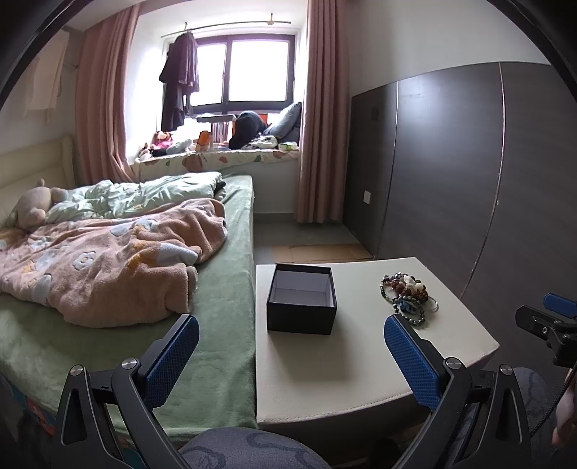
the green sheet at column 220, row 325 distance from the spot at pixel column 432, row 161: 1073 mm
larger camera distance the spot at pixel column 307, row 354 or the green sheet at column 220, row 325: the green sheet at column 220, row 325
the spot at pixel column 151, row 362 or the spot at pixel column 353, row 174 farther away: the spot at pixel column 353, row 174
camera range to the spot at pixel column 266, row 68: 2077 mm
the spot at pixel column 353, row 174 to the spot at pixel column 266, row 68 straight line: 1886 mm
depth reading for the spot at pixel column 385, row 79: 1031 mm
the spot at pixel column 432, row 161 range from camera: 828 mm
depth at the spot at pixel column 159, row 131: 2024 mm
